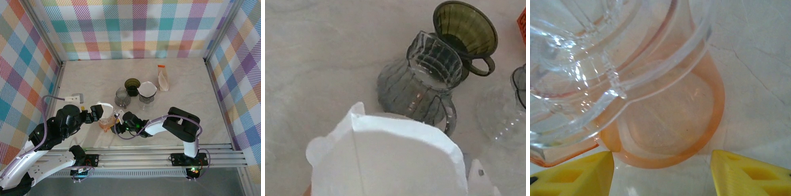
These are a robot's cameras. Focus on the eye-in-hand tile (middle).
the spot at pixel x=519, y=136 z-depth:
48 centimeters
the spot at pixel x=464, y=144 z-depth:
45 centimeters
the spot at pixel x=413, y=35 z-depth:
52 centimeters
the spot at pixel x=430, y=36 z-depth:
40 centimeters
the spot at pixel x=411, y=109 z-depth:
40 centimeters
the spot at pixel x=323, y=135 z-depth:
39 centimeters
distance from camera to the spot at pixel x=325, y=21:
48 centimeters
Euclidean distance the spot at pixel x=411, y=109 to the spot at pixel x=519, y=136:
20 centimeters
